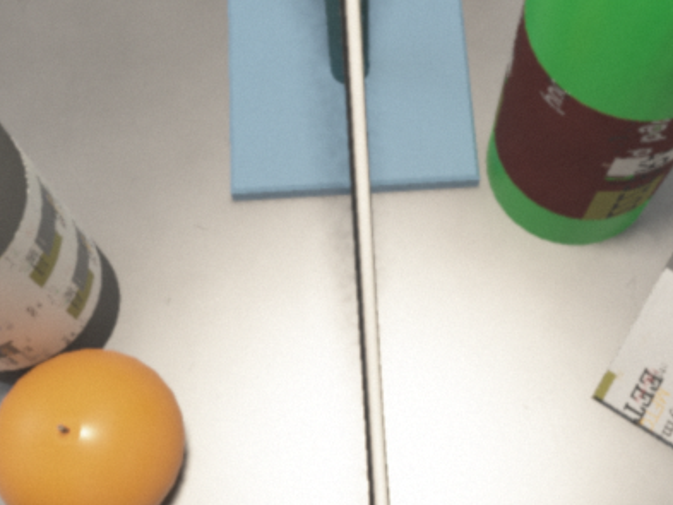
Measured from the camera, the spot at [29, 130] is 56 cm away.
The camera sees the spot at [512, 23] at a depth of 57 cm.
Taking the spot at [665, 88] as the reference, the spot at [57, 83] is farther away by 21 cm.
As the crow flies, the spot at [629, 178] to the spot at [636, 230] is 10 cm.
